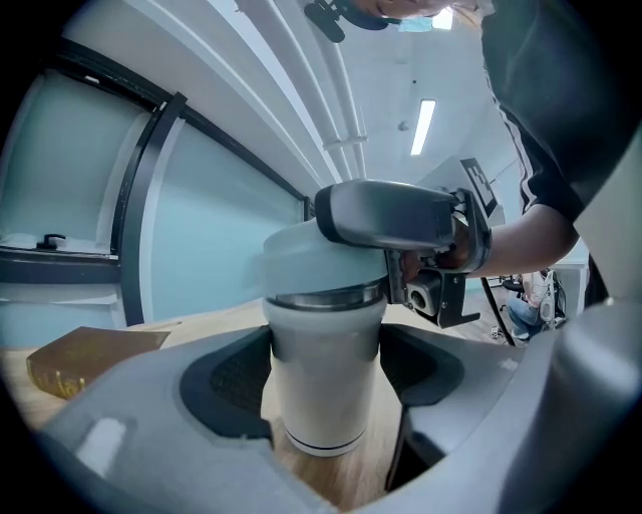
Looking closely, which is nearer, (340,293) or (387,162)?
(340,293)

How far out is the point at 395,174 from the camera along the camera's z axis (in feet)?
11.111

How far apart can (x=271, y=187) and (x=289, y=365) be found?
1622 mm

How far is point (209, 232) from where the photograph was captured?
0.805 meters

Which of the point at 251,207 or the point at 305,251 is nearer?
the point at 305,251

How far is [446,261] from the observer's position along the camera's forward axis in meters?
0.119

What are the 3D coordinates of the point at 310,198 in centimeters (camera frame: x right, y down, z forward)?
(-19.7, -79.3, 204.6)

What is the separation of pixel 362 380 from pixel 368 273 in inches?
2.82

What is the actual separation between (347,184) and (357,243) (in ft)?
0.078

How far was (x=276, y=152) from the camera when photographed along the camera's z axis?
107.5 centimetres

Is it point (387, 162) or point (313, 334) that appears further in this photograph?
point (387, 162)

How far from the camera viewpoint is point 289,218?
1739mm

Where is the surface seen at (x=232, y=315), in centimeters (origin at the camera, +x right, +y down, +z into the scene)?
(-32.3, 21.4, 46.1)

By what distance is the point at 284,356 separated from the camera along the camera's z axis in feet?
0.248

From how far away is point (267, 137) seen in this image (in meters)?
0.896

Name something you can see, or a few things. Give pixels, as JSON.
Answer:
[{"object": "travel cup", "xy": [324, 412]}]

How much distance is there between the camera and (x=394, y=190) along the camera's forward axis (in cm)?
6.0

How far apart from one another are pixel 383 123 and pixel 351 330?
3290mm
